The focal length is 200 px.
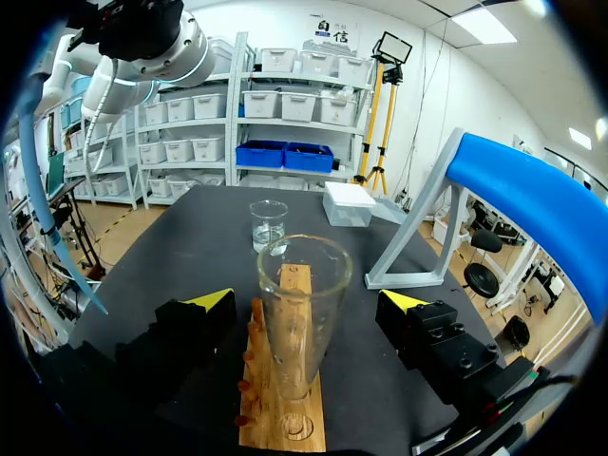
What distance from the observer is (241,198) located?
1.819 ft

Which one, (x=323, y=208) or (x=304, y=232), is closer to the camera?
(x=304, y=232)

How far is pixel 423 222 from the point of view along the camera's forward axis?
231.7cm

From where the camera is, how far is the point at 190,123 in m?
1.44

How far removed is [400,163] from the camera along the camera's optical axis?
88.22 inches

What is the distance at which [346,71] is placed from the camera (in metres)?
1.31

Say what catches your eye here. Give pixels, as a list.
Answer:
- clear glass test tube (303, 323)
- small glass beaker (267, 223)

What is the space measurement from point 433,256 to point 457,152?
0.28 metres

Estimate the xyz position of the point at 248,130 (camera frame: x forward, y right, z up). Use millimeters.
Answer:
(1980, -658, 1006)

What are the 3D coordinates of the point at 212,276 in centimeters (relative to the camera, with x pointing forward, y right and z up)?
(28.8, -15.4, -8.8)

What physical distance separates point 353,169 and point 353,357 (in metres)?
1.96

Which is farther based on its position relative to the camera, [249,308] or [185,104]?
[185,104]

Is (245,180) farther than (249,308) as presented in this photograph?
Yes

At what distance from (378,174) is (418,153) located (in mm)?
888

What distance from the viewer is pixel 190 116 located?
59.38 inches

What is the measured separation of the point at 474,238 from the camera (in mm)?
961

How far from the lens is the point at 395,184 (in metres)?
2.38

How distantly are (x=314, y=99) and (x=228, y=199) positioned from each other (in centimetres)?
123.4
